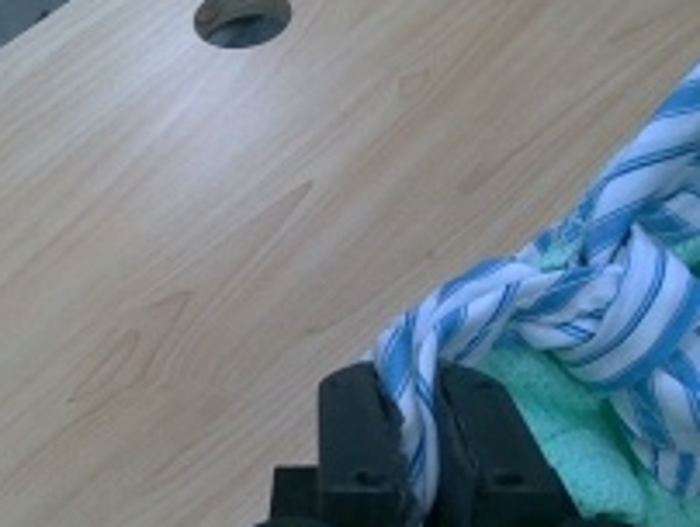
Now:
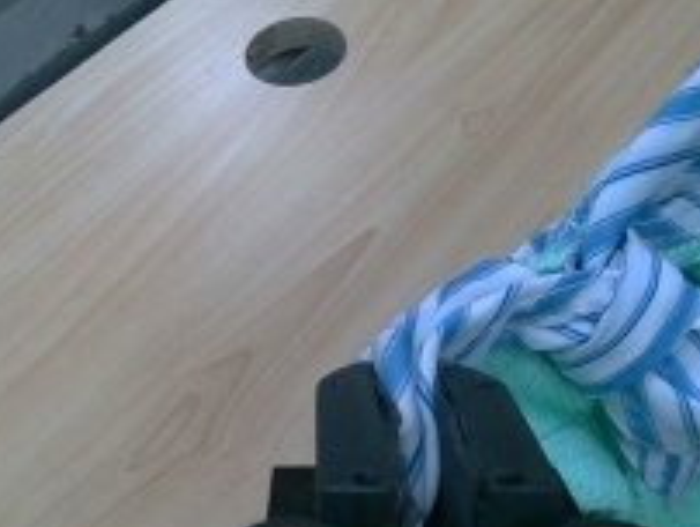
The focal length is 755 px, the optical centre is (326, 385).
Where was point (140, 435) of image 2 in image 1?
[82, 369]
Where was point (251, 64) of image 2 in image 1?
[200, 28]
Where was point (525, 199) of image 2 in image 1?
[455, 154]
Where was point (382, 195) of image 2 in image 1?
[321, 150]
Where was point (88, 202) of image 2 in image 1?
[37, 154]
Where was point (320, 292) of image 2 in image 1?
[259, 239]
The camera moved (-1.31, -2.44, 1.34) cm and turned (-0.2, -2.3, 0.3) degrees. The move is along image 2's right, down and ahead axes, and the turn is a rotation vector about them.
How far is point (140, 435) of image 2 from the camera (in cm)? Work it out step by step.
In image 1: (82, 369)
Lens distortion: small
With the camera's turn undone = (82, 369) rotated by (0.2, 2.3, -0.3) degrees = (115, 368)
Shift in y = 368 - 435 = -67 px
Pixels from centre = 368 - 385 = -17 px
Depth = (focal length * move down - pixels from centre * move ahead) / shift = (755 * (-2.44) - (-17) * 1.34) / (-67) = (-1842.2 - (-22.78)) / (-67) = -1819.42 / (-67) = 27.2 cm
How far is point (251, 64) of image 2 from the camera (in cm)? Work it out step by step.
In image 1: (200, 28)
Lens distortion: small
With the camera's turn undone = (200, 28) rotated by (0.2, 2.3, -0.3) degrees = (229, 27)
Shift in y = 27 - 64 = -37 px
Pixels from centre = 27 - 385 = -358 px
Depth = (focal length * move down - pixels from centre * move ahead) / shift = (755 * (-2.44) - (-358) * 1.34) / (-37) = (-1842.2 - (-479.72)) / (-37) = -1362.48 / (-37) = 36.8 cm
